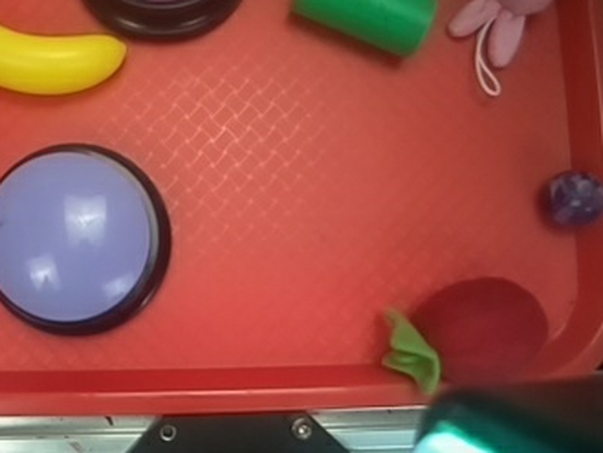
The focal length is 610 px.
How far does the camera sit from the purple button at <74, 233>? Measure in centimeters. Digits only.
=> 23.5
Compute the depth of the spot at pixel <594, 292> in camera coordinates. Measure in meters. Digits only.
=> 0.309
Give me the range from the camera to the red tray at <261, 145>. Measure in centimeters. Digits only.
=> 29.3
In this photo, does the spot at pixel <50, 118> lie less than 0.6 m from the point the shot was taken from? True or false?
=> true
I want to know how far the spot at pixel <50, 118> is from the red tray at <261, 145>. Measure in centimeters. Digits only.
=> 10.1
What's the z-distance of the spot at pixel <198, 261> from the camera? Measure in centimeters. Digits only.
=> 28.2
